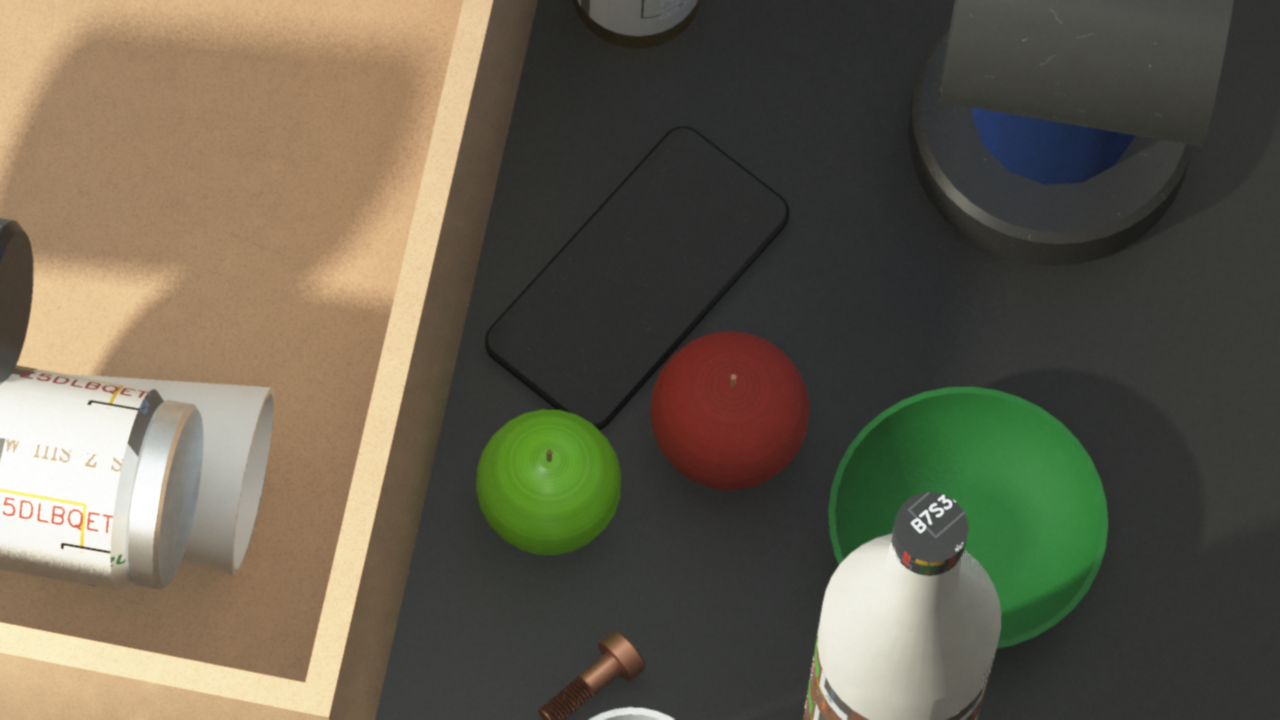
Depth estimate for the bowl located at (999, 488), please. Use cm.
258 centimeters
Depth estimate for the jar located at (95, 479), please. Use cm.
241 centimeters
Depth estimate for the bolt located at (596, 676), please. Use cm.
253 centimeters
